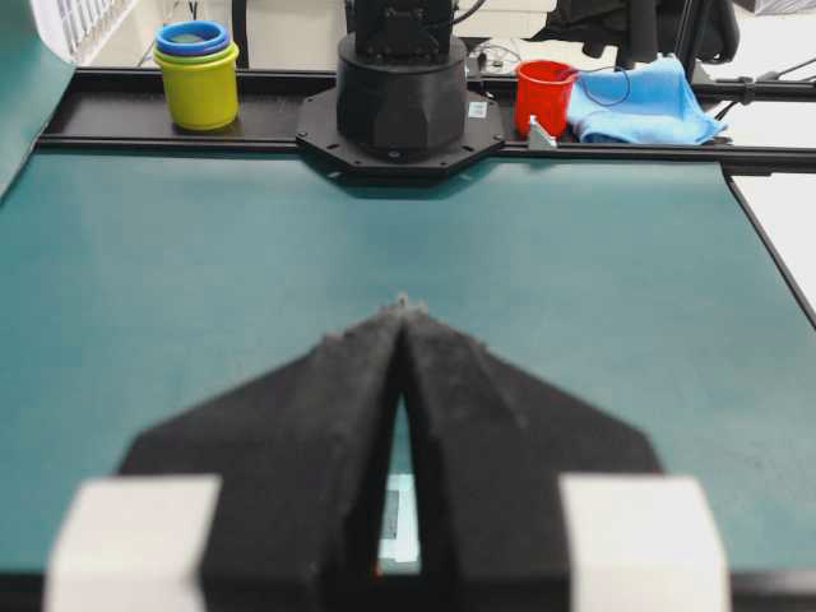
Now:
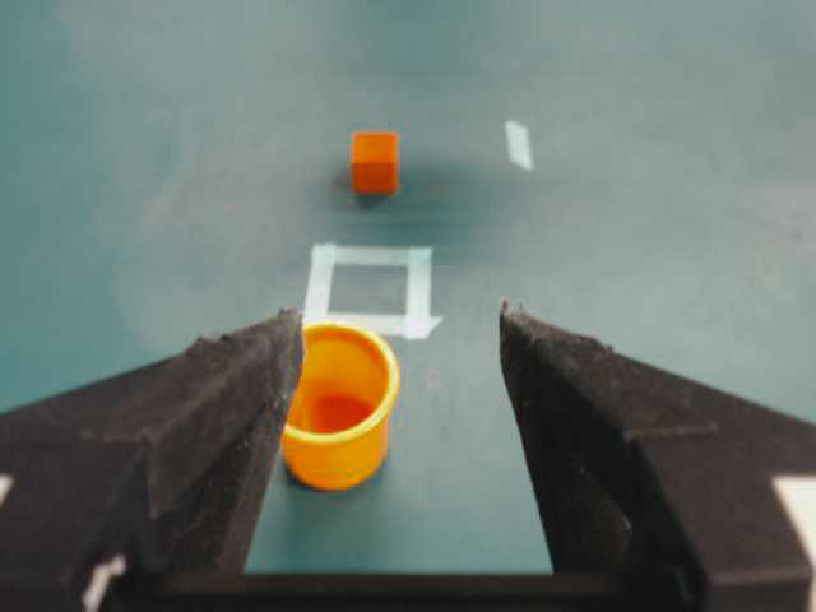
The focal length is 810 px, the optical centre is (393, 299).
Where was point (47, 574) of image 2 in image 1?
on the gripper
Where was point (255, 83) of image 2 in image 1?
[260, 344]
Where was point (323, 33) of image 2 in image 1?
[322, 301]
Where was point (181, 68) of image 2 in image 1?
[194, 329]
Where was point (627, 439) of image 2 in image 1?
on the gripper
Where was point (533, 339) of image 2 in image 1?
on the gripper
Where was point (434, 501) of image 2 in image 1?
out of view
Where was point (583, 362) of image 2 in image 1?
on the gripper
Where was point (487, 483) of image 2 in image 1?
out of view
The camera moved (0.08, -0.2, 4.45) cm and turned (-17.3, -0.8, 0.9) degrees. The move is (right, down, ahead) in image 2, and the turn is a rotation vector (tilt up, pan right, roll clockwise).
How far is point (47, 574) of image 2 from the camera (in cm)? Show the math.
Match in image 1: it moves with the camera, so can't triangulate
Estimated depth ≈ 8.6 cm
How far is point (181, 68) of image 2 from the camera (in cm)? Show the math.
Match in image 1: (194, 329)
Lens distortion: small
Corrected for the turn = (194, 329) rotated by (17.3, 0.8, -0.9) degrees = (198, 83)
Parallax in x = 198 - 181 = 17 px
Pixels from centre = 198 - 393 = -195 px
Depth = (focal length * move right - pixels from centre * move ahead) / parallax = (810 * 0.08 - (-195) * 4.45) / 17 = (64.8 - (-867.75)) / 17 = 932.55 / 17 = 54.9 cm
